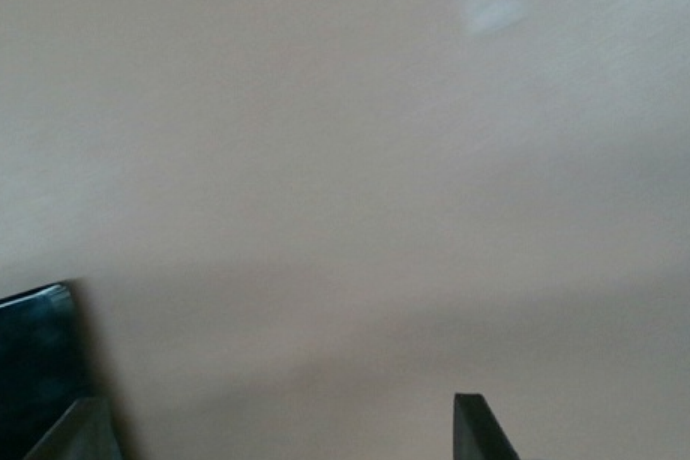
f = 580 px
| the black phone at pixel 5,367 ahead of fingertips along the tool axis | 3.2 in |
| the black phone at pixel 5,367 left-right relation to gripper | Left |
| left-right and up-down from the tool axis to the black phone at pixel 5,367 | Left 4.9 in, then down 0.9 in |
